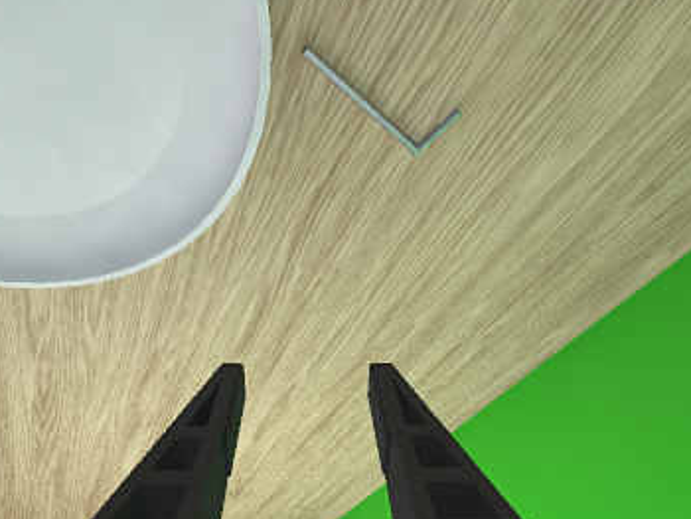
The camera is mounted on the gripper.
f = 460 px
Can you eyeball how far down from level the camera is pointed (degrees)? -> 46 degrees
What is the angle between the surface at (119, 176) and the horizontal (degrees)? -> 0 degrees
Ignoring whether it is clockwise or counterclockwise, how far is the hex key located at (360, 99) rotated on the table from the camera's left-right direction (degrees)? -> 44 degrees
